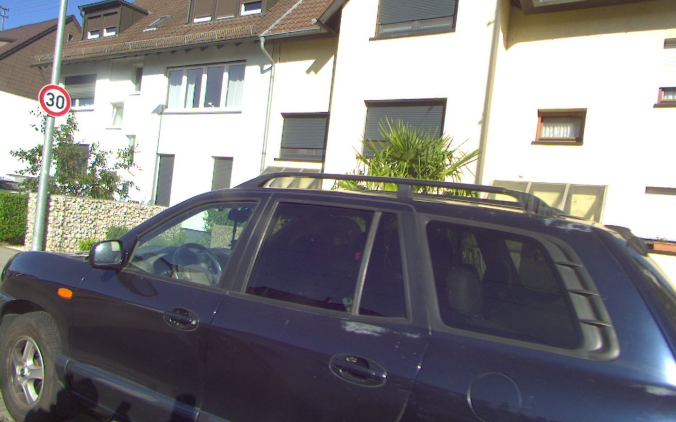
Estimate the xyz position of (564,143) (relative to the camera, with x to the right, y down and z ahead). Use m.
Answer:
(4.77, -1.37, 10.35)

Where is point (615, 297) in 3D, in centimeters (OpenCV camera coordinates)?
(87, 26, 153)

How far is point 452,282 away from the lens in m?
1.85

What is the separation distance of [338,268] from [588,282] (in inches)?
36.6

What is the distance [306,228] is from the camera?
87.4 inches

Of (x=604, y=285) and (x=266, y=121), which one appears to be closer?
(x=604, y=285)

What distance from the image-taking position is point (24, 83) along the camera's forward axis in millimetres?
26021

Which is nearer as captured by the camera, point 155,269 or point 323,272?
point 323,272

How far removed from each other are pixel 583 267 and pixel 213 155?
14.7m

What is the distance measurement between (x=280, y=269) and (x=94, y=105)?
19.5 metres

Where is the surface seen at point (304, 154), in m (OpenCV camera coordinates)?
(-0.98, -1.56, 13.83)

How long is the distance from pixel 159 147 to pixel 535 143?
12119 millimetres

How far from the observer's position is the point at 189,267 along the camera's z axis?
296cm

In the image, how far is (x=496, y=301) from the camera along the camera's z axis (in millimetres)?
2145

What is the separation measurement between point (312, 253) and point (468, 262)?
0.68 meters

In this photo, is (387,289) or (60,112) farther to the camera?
(60,112)

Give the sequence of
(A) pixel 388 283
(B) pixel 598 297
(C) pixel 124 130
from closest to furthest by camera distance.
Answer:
(B) pixel 598 297 → (A) pixel 388 283 → (C) pixel 124 130

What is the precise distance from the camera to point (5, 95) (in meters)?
25.3

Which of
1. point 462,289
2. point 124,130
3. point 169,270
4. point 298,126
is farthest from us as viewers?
point 124,130

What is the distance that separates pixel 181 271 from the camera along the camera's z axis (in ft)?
9.25

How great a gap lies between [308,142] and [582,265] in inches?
489

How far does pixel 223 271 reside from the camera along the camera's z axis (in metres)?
2.68

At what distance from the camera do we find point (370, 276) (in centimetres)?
193
